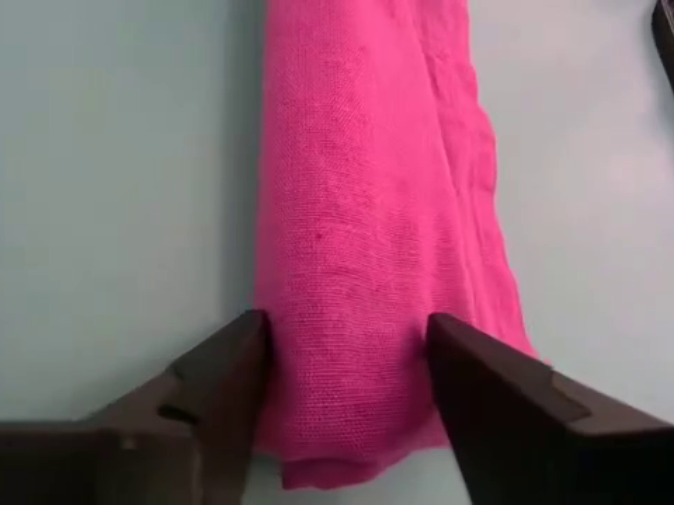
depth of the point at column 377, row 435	0.095 m
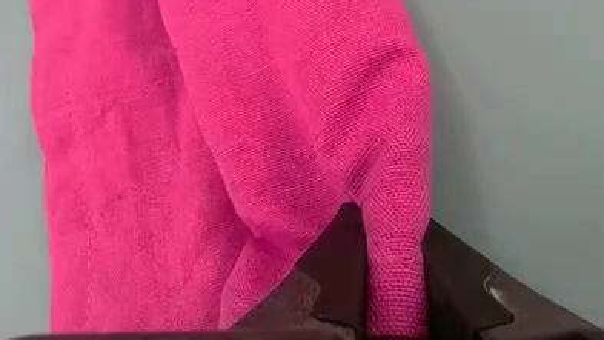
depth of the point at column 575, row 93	0.141 m
